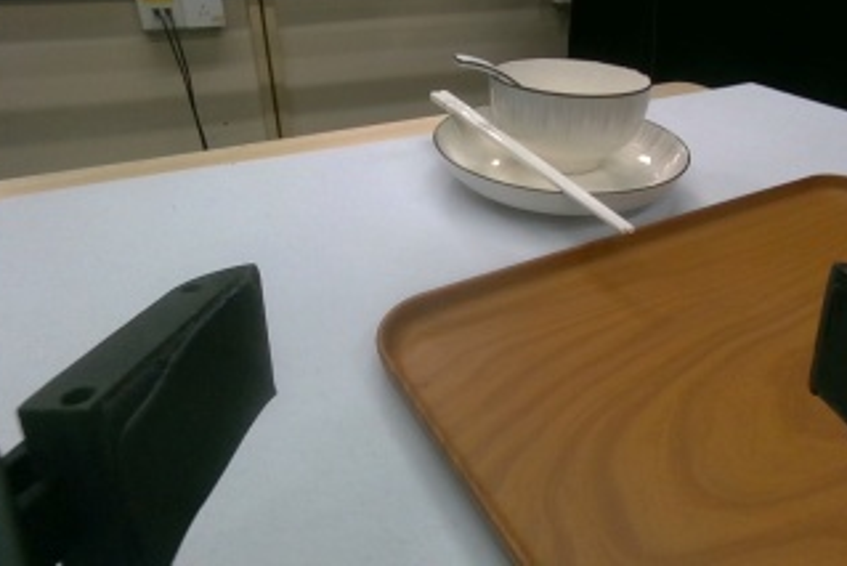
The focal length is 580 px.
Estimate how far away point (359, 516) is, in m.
0.186
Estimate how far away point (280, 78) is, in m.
1.518
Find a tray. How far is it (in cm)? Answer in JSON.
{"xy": [598, 368], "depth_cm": 24.7}
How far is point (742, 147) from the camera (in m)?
0.502
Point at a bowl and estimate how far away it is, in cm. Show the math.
Position in the image: (572, 110)
Edges: (492, 115), (643, 115)
Apparent span = 643 - 492 = 151 px
True span ~ 10.2 cm
Depth = focal length * true span / apparent span = 580 * 10.2 / 151 = 39.2 cm
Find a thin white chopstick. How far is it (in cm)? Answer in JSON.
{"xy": [487, 126], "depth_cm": 41.1}
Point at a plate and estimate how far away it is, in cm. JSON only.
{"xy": [643, 168], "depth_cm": 41.9}
